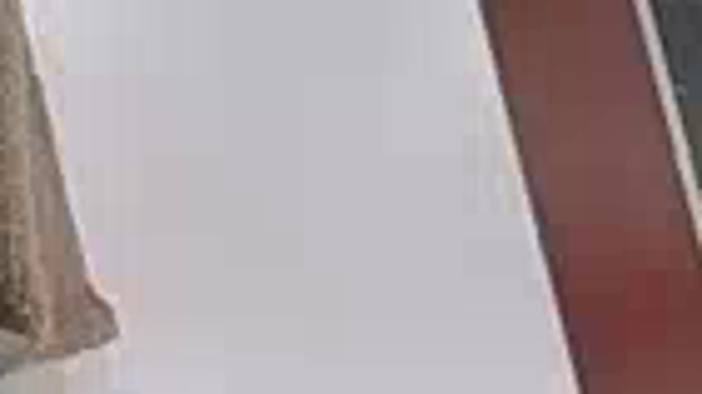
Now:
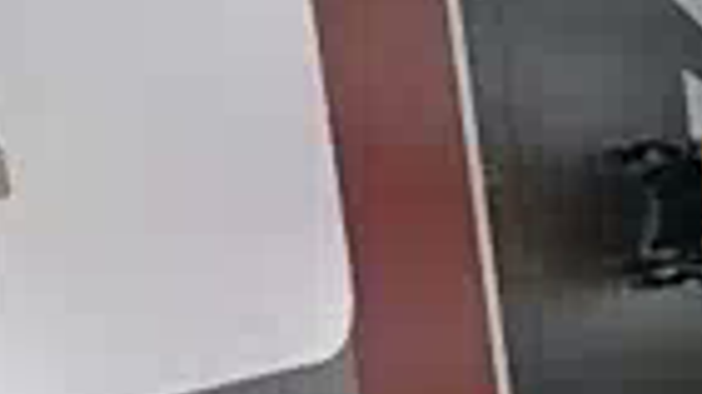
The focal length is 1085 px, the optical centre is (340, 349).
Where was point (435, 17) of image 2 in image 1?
[650, 113]
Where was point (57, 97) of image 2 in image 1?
[217, 241]
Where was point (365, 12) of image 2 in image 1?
[576, 119]
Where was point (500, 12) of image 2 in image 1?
out of view
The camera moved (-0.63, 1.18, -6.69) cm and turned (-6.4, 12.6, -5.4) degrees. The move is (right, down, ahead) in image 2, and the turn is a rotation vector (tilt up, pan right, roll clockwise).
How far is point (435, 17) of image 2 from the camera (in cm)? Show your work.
In image 1: (650, 113)
Lens distortion: small
Without the rotation = (650, 113) rotated by (6.4, -12.6, 5.4) degrees = (435, 14)
Parallax in y = 14 − 17 = -3 px, too small to triangulate
Estimated depth ≈ 291.5 cm
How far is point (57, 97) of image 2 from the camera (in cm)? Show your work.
In image 1: (217, 241)
Lens distortion: small
Without the rotation = (217, 241) rotated by (6.4, -12.6, 5.4) degrees = (-22, 84)
Parallax in x = -22 − 57 = -79 px
Pixels from centre = -22 − 340 = -362 px
Depth = (focal length × move right − pixels from centre × move ahead) / parallax = (1085 × (-0.63) − (-362) × (-6.69)) / (-79) = (-683.55 − 2421.78) / (-79) = -3105.33 / (-79) = 39.3 cm
